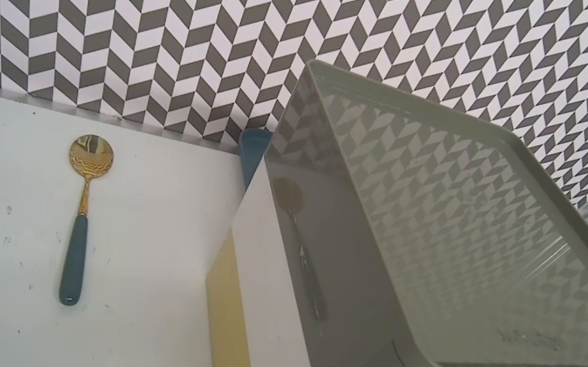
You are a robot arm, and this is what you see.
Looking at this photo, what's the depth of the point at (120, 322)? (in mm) 336 millimeters
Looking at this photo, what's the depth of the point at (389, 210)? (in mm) 225 millimeters
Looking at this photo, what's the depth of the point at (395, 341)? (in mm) 164 millimeters
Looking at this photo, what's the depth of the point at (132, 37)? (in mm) 464 millimeters
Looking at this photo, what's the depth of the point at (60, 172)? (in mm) 405 millimeters
